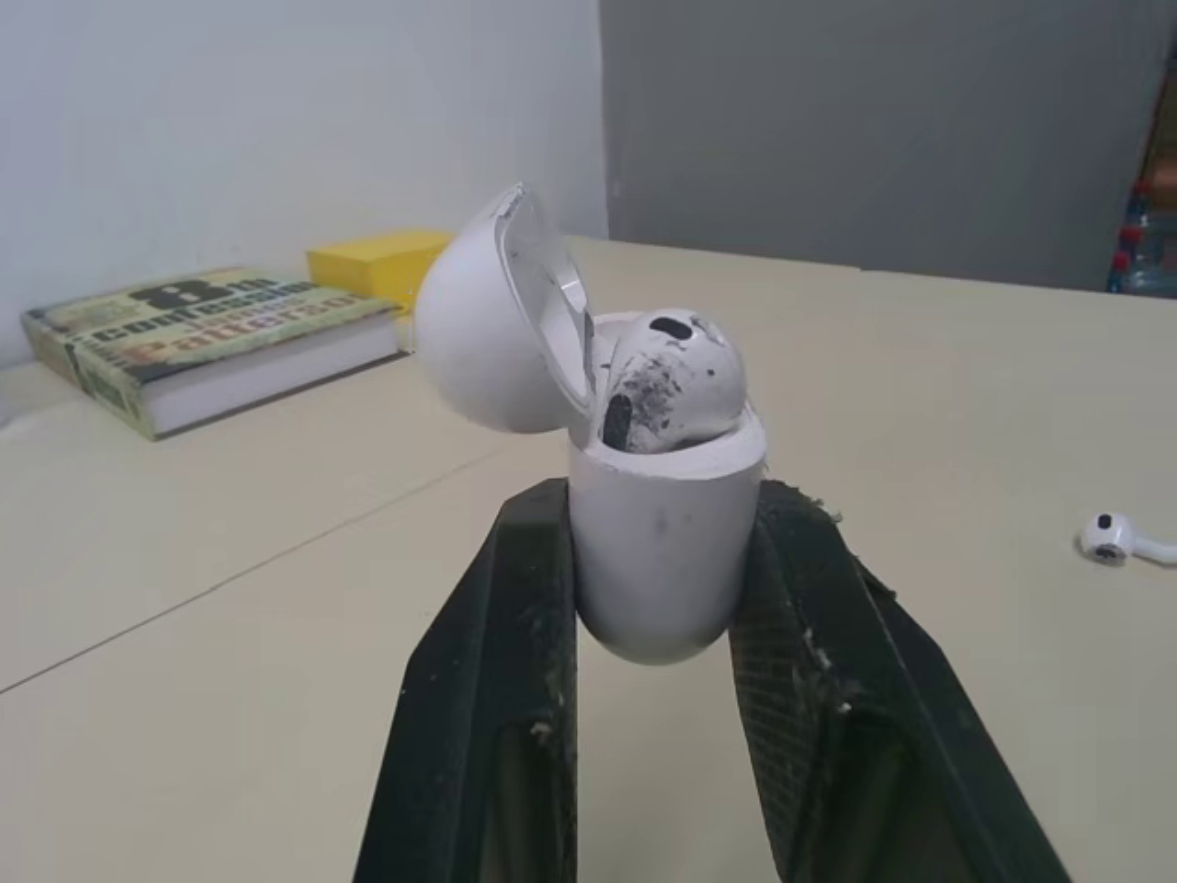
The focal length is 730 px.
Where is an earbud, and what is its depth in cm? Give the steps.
Location: (675, 394)
Edge pixels: (674, 309), (674, 449)
Apparent size = 449 − 309 = 140 px
Actual size ≈ 1.4 cm
Distance from the camera = focal length × actual size ÷ apparent size = 730 × 1.4 ÷ 140 = 7.3 cm
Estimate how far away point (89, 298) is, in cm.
55.0
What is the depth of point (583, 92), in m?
0.876
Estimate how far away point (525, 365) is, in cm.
6.5
